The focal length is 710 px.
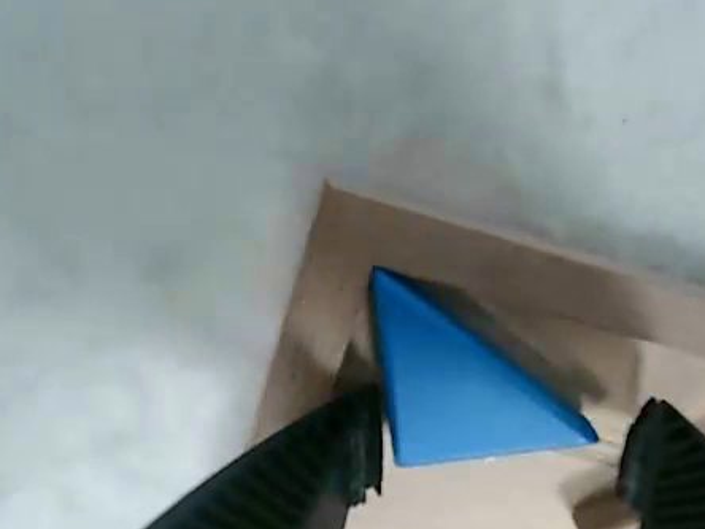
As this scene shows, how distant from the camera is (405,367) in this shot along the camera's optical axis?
0.107 meters

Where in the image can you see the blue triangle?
(458, 380)

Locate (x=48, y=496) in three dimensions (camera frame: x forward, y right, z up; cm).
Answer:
(12.6, -5.2, -4.0)

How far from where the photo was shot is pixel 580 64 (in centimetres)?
10.2

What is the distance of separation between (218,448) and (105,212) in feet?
0.144

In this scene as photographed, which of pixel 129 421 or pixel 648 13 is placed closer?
pixel 648 13

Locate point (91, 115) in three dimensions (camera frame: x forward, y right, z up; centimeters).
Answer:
(10.3, -3.6, 2.0)

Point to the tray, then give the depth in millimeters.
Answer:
(551, 281), 108 millimeters

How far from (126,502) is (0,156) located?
62 millimetres

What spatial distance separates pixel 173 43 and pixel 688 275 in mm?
86

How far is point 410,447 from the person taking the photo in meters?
0.110

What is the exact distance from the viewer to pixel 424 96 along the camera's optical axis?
10.3 centimetres

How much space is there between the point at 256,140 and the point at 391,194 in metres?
0.021

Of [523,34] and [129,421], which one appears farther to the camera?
[129,421]

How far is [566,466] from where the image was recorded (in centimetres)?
12.7

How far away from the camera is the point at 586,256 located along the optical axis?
0.356 ft

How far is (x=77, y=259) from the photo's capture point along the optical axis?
0.111 metres

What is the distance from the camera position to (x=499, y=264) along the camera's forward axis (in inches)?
4.22
